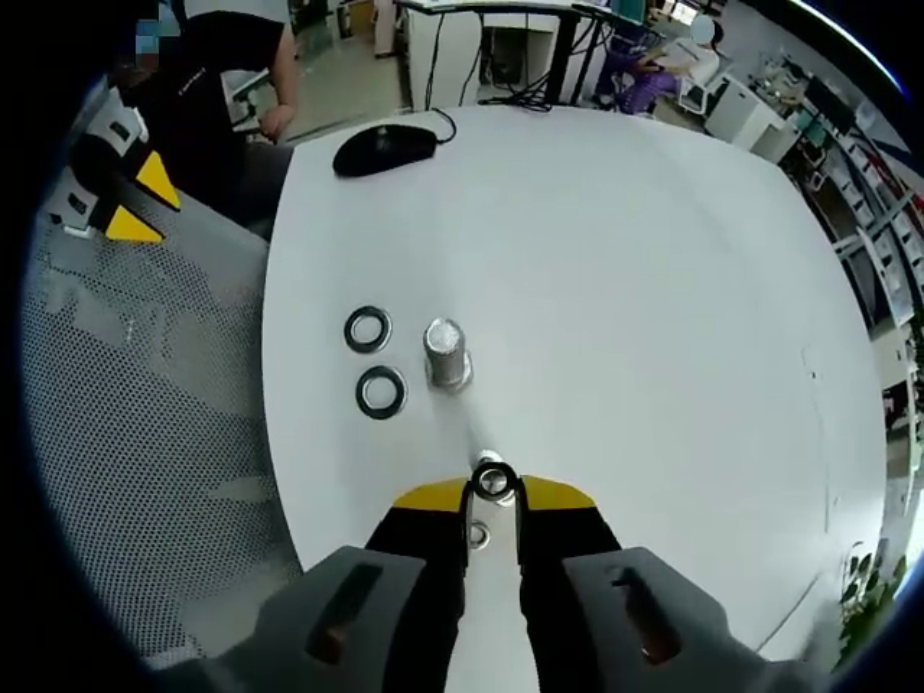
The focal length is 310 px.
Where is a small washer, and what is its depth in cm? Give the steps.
Location: (380, 371)
Opposite edges: (381, 365), (381, 419)
Span in the image = 419 − 365 = 54 px
Real span ≈ 3.6 cm
Distance = focal length × real span ÷ span in the image = 310 × 3.6 ÷ 54 = 20.7 cm
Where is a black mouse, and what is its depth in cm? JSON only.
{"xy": [383, 147], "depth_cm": 24.8}
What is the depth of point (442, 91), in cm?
146.4
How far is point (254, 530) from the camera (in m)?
0.154
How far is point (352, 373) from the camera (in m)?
0.195
